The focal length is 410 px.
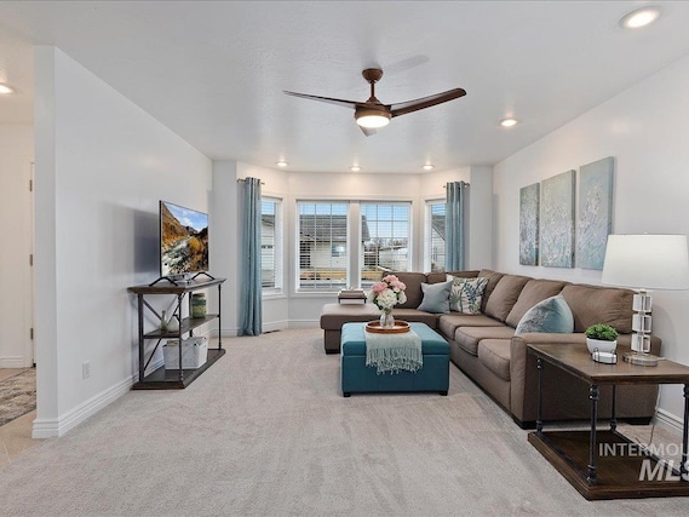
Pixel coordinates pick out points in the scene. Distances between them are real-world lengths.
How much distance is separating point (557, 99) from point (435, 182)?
3.31 meters

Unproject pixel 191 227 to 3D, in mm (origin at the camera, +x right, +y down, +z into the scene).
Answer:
(-1675, -346, 4534)

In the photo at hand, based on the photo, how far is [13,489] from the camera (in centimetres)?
221

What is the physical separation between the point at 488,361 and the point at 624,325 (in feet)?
3.39

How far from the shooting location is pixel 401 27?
2389 millimetres

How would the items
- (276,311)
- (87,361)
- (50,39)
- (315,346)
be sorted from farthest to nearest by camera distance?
(276,311)
(315,346)
(87,361)
(50,39)

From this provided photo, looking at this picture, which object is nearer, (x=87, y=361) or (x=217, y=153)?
(x=87, y=361)

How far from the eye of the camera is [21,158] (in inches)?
179

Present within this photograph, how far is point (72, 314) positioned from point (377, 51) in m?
2.81

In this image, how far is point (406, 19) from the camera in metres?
2.31

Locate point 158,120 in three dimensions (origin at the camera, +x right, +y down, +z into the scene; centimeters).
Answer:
(-193, -143, 429)

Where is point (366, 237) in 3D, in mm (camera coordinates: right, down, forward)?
(384, -357, 7025)

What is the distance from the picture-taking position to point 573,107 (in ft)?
12.0

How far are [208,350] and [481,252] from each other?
4194 millimetres

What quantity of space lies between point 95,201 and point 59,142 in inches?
21.3

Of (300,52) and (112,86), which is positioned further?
(112,86)

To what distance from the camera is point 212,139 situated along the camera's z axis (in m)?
4.98

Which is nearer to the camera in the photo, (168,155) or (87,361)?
(87,361)

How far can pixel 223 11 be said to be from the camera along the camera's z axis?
229 cm

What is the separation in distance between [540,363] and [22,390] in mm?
4456

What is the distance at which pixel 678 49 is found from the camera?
2.56 meters

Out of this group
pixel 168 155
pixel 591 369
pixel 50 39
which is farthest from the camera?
pixel 168 155

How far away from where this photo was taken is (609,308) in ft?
9.92
